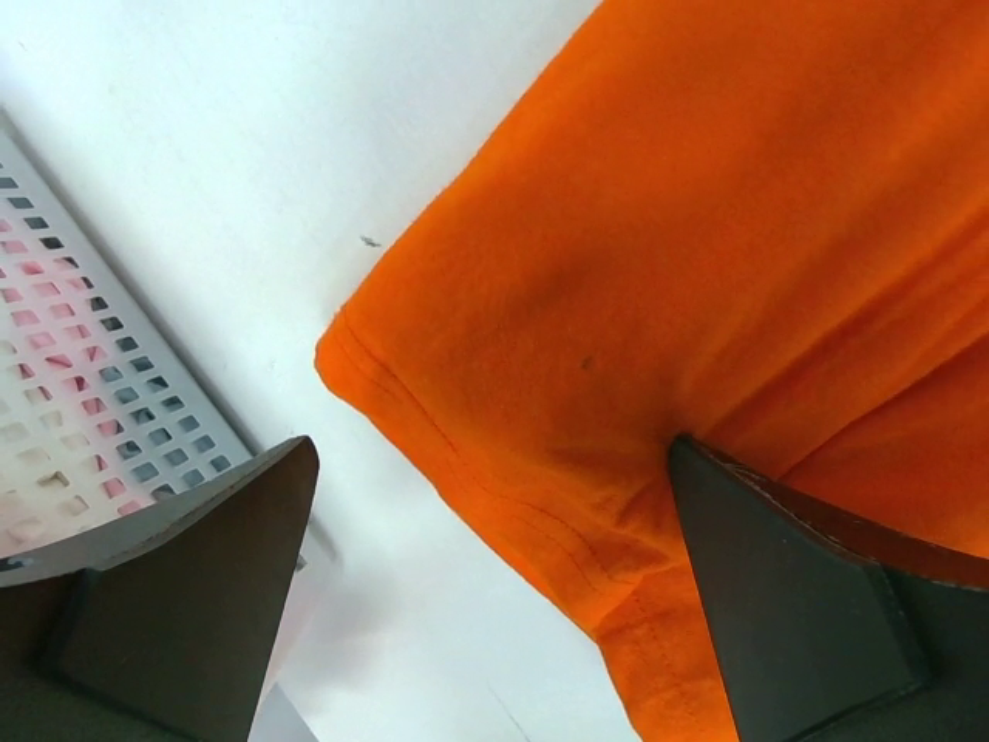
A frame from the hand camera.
Query: What about the orange shirt at (696, 232), within 5.5 inches of the jaw tips? True or false?
Result: True
Query: What about the white perforated basket at (78, 356), within 4 inches of the jaw tips? True or false?
Result: False
